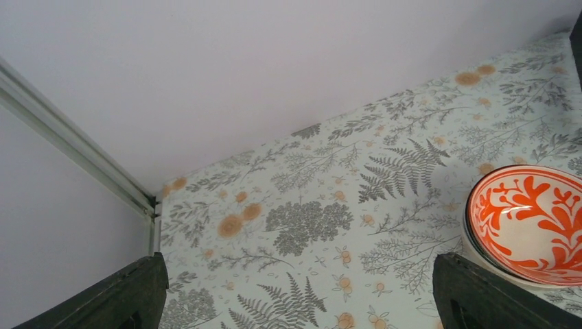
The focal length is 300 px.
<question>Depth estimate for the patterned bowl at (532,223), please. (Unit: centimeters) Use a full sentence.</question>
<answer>The range from the camera to the patterned bowl at (532,223) is 30.8 centimeters.</answer>
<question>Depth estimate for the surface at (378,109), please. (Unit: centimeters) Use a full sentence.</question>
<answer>The range from the camera to the surface at (378,109) is 54.8 centimeters.</answer>
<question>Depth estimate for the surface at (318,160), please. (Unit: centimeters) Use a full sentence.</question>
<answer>The range from the camera to the surface at (318,160) is 50.8 centimeters.</answer>
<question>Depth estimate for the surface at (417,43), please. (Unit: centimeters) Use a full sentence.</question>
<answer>The range from the camera to the surface at (417,43) is 49.8 centimeters.</answer>
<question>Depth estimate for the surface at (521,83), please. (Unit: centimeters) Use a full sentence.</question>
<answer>The range from the camera to the surface at (521,83) is 49.8 centimeters.</answer>
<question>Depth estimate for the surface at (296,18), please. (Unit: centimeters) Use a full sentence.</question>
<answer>The range from the camera to the surface at (296,18) is 41.8 centimeters.</answer>
